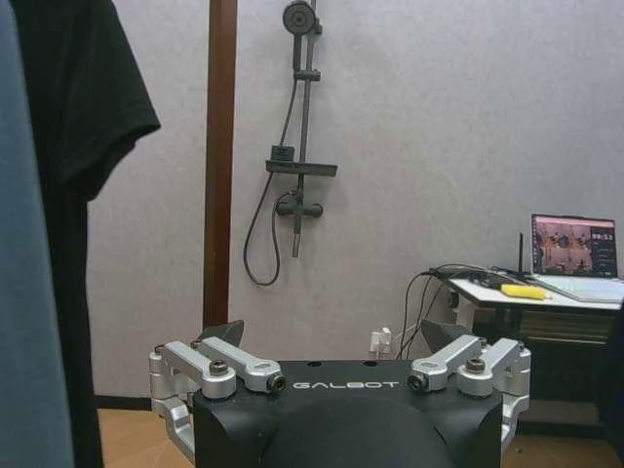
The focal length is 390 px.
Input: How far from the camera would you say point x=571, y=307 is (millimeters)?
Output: 1098 millimeters.
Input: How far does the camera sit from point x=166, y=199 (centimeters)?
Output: 157.3 centimeters.
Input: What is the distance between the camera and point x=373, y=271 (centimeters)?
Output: 161.5 centimeters.
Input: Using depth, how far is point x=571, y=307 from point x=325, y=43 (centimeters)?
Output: 126.6 centimeters.
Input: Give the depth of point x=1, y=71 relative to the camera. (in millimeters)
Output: 353 millimeters.
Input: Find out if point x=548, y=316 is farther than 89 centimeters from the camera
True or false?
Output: True.
